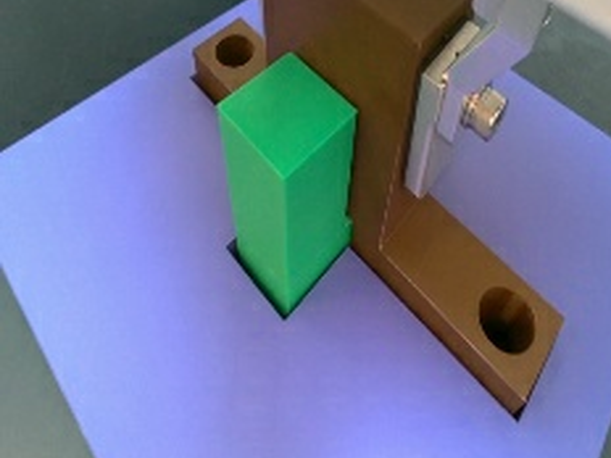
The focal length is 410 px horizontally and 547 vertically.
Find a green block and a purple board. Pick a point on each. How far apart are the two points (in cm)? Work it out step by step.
Green block: pixel (285, 132), depth ~ 11.7 cm
Purple board: pixel (190, 396), depth ~ 13.1 cm
Gap across the image ~ 7.0 cm
Depth gap = 13.1 - 11.7 = 1.4 cm
Distance = sqrt(gap across the image**2 + depth gap**2) = sqrt(7.0**2 + 1.4**2) = 7.1 cm
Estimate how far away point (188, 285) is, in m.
0.151
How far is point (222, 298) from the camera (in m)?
0.149
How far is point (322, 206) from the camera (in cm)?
13.3
